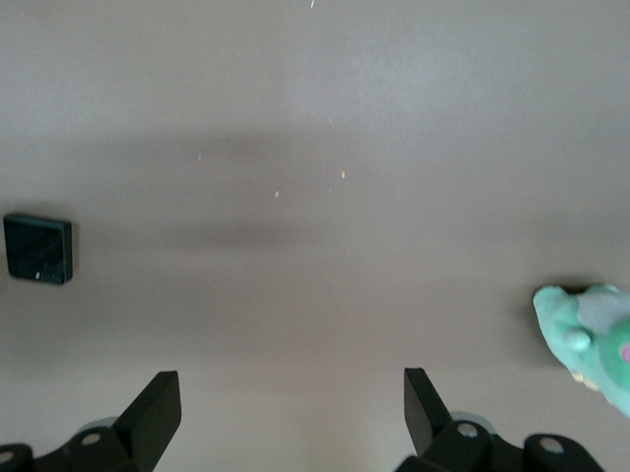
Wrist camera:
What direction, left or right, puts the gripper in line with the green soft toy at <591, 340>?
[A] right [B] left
A
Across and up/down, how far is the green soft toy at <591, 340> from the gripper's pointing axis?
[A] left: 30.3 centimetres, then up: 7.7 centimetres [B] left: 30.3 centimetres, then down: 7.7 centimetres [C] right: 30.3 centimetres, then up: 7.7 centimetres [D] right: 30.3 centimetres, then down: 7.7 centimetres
D
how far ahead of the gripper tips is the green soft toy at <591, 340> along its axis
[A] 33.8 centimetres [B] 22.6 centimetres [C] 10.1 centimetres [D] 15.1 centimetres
B
